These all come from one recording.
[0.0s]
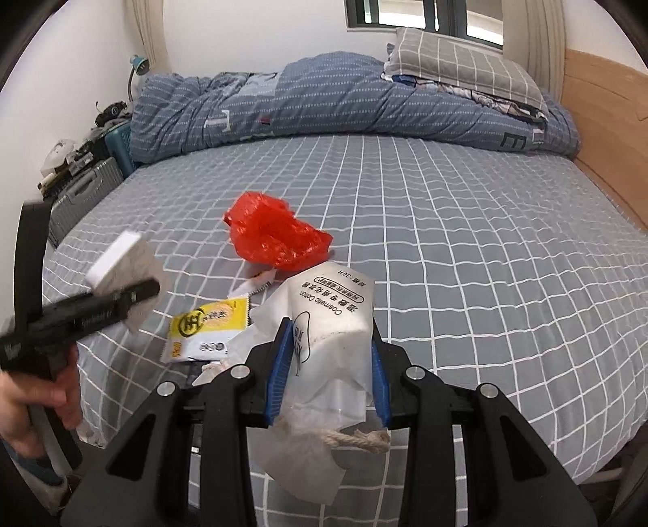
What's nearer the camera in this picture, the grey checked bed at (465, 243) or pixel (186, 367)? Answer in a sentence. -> Of the grey checked bed at (465, 243) and pixel (186, 367), the shallower in depth is pixel (186, 367).
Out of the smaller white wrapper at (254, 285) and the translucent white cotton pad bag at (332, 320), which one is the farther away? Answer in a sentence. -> In terms of distance to the camera, between the smaller white wrapper at (254, 285) and the translucent white cotton pad bag at (332, 320) the larger belongs to the smaller white wrapper.
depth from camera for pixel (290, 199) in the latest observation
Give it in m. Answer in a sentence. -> Relative to the camera, pixel (290, 199) in the latest observation sits at a depth of 0.473 m.
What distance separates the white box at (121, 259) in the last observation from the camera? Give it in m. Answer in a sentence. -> The camera sees the white box at (121, 259) in the last observation at a depth of 0.160 m.
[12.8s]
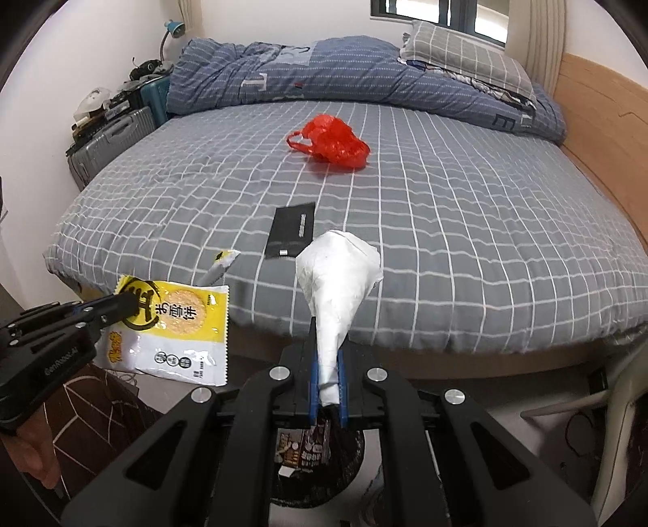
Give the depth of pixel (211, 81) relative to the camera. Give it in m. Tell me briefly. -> The depth of pixel (211, 81) is 0.813 m.
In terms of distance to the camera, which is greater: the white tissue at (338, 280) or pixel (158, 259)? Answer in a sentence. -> Comparing pixel (158, 259) and the white tissue at (338, 280), the more distant object is pixel (158, 259).
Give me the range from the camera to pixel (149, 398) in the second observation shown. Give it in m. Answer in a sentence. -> The estimated depth of pixel (149, 398) in the second observation shown from the camera is 0.608 m.
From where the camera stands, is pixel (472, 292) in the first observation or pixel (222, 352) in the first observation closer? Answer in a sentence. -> Looking at pixel (472, 292) in the first observation and pixel (222, 352) in the first observation, what sits nearer the lens is pixel (222, 352) in the first observation.
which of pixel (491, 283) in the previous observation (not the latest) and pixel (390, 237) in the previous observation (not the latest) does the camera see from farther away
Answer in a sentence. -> In terms of distance to the camera, between pixel (491, 283) in the previous observation (not the latest) and pixel (390, 237) in the previous observation (not the latest) the larger belongs to pixel (390, 237) in the previous observation (not the latest).
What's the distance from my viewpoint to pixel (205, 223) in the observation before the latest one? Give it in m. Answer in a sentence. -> The distance from the camera to pixel (205, 223) in the observation before the latest one is 0.433 m.
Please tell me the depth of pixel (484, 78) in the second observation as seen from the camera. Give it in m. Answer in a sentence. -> The depth of pixel (484, 78) in the second observation is 0.698 m.
